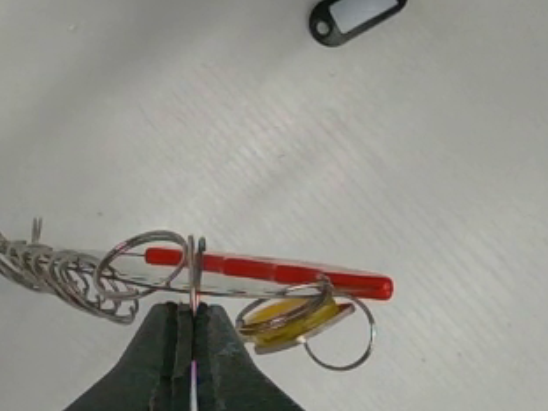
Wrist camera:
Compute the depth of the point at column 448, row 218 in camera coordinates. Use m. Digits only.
0.373

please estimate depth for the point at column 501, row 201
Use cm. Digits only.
37.9

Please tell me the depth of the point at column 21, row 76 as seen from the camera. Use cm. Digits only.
33.2

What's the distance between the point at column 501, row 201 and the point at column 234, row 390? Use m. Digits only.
0.305

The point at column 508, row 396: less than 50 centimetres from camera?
Yes.

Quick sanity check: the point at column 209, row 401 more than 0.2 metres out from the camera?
No.

